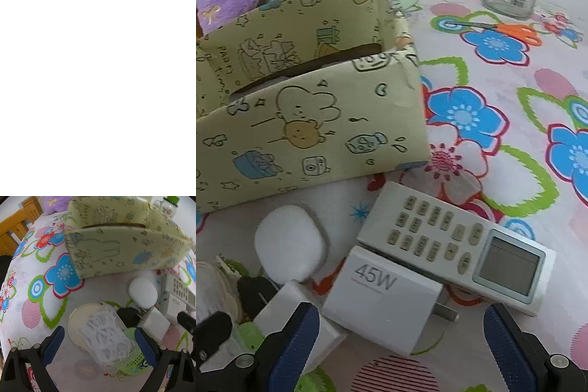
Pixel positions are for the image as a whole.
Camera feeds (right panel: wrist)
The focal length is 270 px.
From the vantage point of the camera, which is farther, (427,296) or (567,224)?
(567,224)

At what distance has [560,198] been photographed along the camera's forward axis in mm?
178

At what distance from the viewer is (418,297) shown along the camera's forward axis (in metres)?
0.14

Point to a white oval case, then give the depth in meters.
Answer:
[291,244], 0.166 meters

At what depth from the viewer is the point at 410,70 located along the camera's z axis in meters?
0.11

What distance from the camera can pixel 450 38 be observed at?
275 mm

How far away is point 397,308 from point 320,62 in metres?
0.24

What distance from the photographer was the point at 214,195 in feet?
0.57

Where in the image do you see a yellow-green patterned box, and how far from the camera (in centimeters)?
(290, 131), 13.2 centimeters

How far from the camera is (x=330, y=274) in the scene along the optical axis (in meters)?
0.17

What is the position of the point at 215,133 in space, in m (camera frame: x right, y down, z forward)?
(-0.093, -0.037, 0.117)

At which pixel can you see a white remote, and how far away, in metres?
(457, 248), 0.150 metres

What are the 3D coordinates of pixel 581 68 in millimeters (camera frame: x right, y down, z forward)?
(235, -176, 250)

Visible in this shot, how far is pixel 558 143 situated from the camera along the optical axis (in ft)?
0.66

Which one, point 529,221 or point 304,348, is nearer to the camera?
point 304,348

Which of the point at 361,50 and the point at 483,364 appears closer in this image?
the point at 483,364

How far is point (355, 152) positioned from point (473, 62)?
0.598 feet

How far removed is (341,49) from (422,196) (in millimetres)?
172

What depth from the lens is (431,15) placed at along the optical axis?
1.003 feet

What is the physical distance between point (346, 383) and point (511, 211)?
16.4 cm
